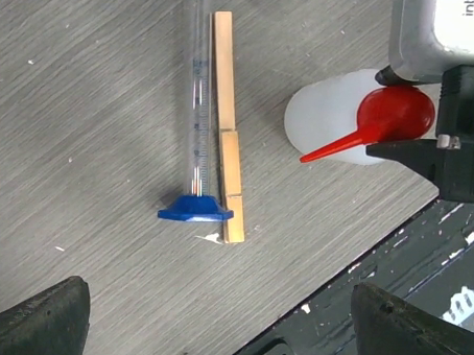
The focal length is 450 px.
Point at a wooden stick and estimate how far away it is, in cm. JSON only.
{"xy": [231, 166], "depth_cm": 35.1}
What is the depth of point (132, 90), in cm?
33.8
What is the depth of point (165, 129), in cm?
35.0
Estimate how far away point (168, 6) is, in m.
0.330
